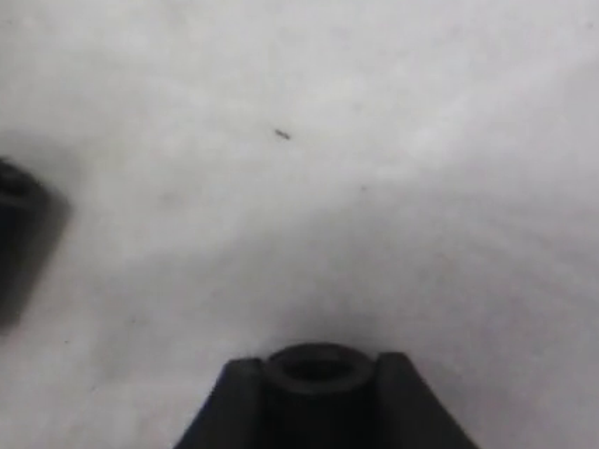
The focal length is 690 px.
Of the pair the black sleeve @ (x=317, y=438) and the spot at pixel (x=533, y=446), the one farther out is the spot at pixel (x=533, y=446).
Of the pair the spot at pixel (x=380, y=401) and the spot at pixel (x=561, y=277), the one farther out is the spot at pixel (x=561, y=277).
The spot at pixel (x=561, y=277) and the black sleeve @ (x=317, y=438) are 6.2 centimetres apart.
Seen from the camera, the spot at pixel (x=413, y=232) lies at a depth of 13.7 centimetres.
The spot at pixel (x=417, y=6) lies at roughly 12.6 centimetres from the camera.
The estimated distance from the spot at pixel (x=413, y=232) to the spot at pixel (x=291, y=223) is 2.5 centimetres.
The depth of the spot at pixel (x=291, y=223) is 14.1 centimetres.
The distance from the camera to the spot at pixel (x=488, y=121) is 13.0 centimetres.
